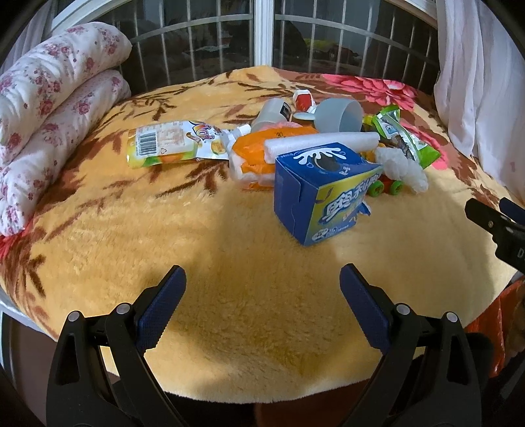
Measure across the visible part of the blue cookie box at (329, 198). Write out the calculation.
True size ≈ 7.3 cm
Edge pixels: (318, 146), (338, 234)
Size in pixels = √((338 − 318)² + (234 − 146)²) = 90 px
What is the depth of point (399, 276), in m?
0.13
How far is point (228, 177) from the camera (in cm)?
22.4
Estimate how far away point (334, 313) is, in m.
0.12
